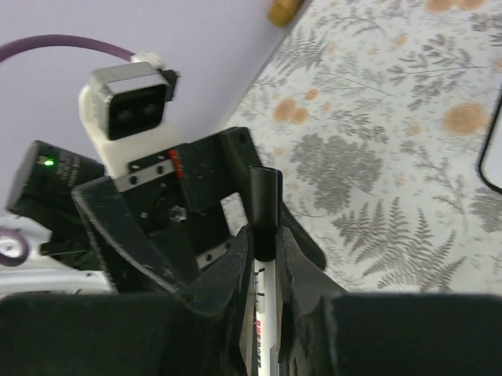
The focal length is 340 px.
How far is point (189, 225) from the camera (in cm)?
24.8
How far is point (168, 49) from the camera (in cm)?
62.8
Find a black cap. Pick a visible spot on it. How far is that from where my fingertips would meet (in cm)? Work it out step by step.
Where the fingertips would meet: at (265, 233), depth ≈ 14.9 cm
Black cap: at (264, 207), depth ≈ 13.7 cm
Ahead = object depth - fingertip depth = 13.7 - 14.9 = -1.2 cm
Right of the fingertips ≈ 0.0 cm
Down from the fingertips ≈ -1.2 cm
Total distance = √(ahead² + right² + down²) = √((-1.2)² + 0.0² + (-1.2)²) = 1.7 cm
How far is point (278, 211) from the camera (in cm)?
13.9
